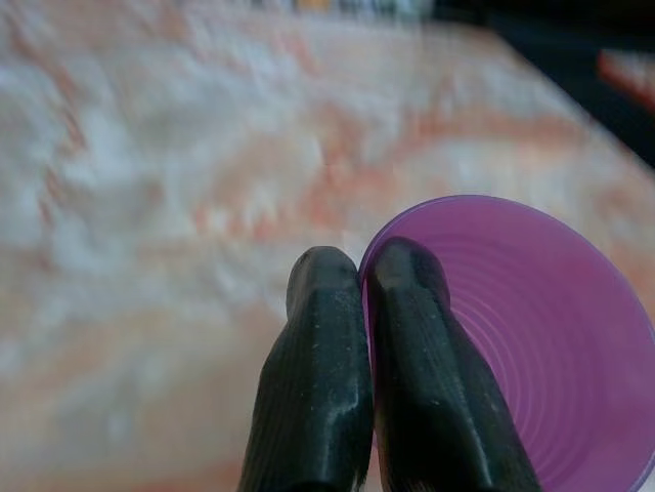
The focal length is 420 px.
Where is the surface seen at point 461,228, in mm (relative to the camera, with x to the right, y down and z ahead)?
(39, -6, 125)

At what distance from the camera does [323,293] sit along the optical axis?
0.237 feet

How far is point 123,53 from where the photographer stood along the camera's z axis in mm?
468

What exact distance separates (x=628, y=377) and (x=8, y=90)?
0.485m

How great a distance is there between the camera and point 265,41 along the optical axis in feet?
1.868

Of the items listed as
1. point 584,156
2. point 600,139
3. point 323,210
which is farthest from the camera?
point 600,139

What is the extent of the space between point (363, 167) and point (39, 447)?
288mm

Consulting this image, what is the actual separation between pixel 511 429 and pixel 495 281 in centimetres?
7.6

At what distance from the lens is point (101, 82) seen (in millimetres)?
409

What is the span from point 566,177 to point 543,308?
1.134ft

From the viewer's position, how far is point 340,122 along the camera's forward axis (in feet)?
1.381

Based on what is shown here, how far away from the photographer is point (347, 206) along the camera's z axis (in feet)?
1.048

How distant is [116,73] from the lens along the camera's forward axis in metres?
0.428

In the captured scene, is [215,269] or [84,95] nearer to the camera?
[215,269]

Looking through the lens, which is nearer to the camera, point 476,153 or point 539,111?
point 476,153

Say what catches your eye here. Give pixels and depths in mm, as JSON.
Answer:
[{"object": "cup", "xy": [554, 350], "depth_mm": 120}]

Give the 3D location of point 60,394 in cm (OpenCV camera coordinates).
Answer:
(-12.3, 6.6, 18.6)

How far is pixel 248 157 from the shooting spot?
0.349 m
